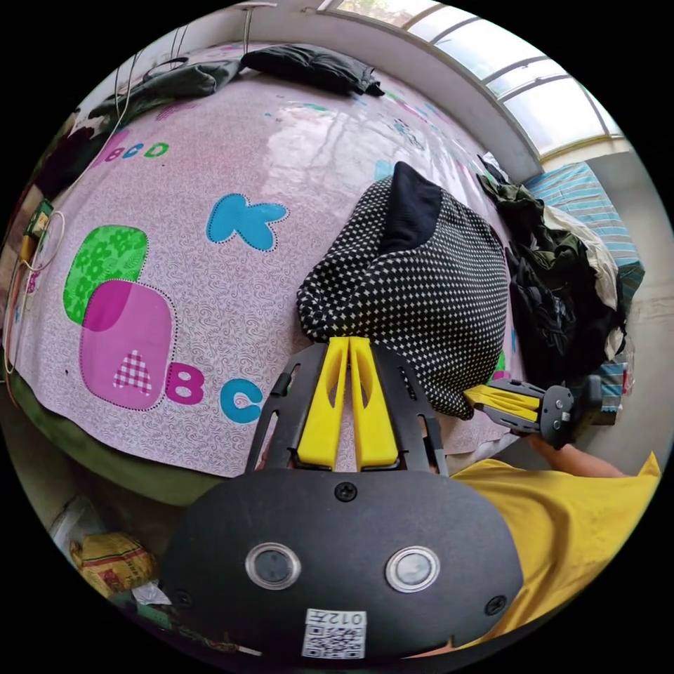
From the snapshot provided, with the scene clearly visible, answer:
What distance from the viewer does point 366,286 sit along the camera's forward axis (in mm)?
200

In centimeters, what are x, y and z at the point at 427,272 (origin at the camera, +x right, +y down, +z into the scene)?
(10.5, -8.7, 21.9)

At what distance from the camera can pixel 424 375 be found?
0.235m

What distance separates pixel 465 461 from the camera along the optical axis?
1.152ft

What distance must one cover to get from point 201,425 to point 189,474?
7.3 cm

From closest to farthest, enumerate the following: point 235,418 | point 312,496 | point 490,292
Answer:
point 312,496 → point 235,418 → point 490,292

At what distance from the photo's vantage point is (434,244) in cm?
23.2

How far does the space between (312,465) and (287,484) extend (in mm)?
15

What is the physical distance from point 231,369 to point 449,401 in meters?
0.289

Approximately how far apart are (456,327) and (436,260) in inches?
3.62

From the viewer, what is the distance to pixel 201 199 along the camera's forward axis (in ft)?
0.595

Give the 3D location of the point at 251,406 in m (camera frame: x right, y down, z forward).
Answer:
(-0.097, 0.069, 0.195)

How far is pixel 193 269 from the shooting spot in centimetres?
17.9

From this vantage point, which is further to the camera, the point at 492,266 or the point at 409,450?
the point at 492,266

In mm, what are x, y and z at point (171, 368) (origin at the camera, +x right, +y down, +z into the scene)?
(-182, 28, 165)

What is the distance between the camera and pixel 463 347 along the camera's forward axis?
250 millimetres

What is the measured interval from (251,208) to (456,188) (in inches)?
25.54

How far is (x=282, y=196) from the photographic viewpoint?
0.744 ft

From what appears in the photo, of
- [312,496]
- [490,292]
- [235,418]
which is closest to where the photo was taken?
[312,496]

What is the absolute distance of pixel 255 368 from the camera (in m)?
0.201

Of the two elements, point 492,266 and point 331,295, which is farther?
point 492,266

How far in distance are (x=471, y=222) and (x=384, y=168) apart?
8.55 inches
